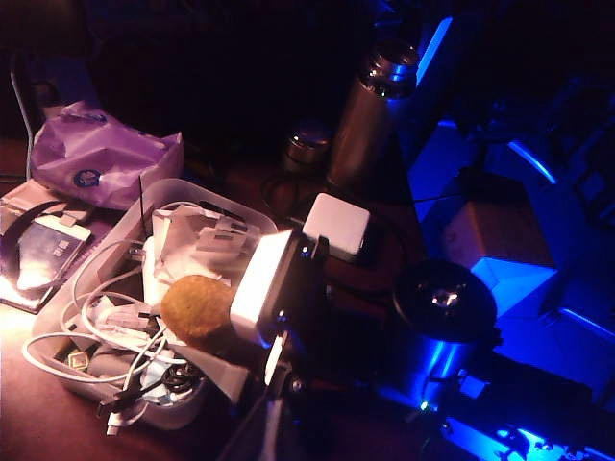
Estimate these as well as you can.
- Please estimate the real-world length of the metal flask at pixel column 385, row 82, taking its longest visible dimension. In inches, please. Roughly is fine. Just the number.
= 8
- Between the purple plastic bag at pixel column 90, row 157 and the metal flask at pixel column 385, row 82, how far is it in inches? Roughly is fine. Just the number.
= 13
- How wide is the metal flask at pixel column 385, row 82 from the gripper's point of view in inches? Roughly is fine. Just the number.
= 3
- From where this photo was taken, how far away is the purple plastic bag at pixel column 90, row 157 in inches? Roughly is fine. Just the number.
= 19
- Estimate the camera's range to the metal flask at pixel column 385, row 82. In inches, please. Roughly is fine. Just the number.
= 20
